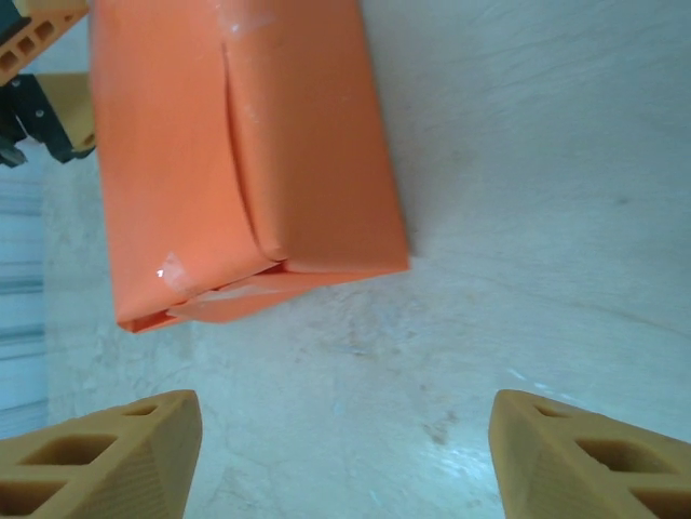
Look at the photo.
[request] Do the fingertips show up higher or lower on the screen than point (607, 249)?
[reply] Lower
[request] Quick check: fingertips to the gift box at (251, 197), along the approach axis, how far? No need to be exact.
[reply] About 6 cm
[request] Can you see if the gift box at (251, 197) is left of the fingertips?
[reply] Yep
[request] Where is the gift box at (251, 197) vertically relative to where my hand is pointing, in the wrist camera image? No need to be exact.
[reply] 3 cm up
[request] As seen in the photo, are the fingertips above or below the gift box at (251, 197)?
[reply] Below
